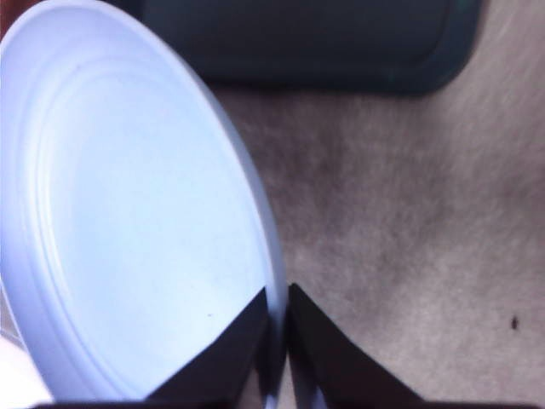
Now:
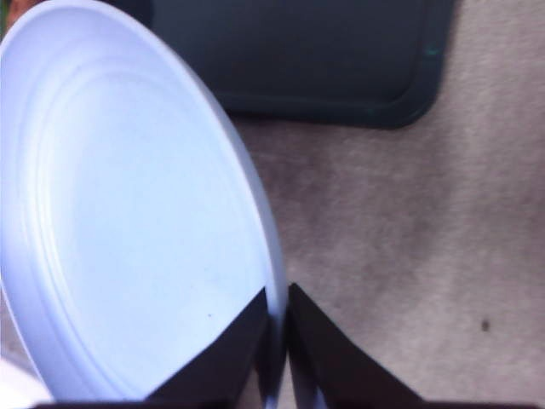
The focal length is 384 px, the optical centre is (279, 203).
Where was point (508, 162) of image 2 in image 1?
out of view
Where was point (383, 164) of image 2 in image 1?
[403, 140]
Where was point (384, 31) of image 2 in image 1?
out of view
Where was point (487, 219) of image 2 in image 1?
[523, 204]
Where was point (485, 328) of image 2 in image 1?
[514, 326]
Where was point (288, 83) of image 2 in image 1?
[295, 47]
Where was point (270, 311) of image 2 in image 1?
on the gripper
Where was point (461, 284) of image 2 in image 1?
[489, 277]
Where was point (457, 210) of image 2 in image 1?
[488, 193]
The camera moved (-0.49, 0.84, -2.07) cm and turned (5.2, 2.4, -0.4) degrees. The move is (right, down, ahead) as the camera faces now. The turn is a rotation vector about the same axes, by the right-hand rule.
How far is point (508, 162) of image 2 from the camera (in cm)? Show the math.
In image 1: out of view, so can't triangulate
Estimated depth ≈ 18.2 cm
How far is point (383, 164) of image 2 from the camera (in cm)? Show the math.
In image 1: (403, 140)
Lens distortion: small
With the camera's turn undone = (403, 140) rotated by (-5.2, -2.4, 0.4) degrees = (385, 177)
Parallax in y = 177 - 164 = 13 px
Pixels from centre = 177 - 203 = -26 px
Depth = (focal length * move down - pixels from centre * move ahead) / parallax = (384 * 0.84 - (-26) * (-2.07)) / 13 = (322.56 - 53.82) / 13 = 268.74 / 13 = 20.7 cm
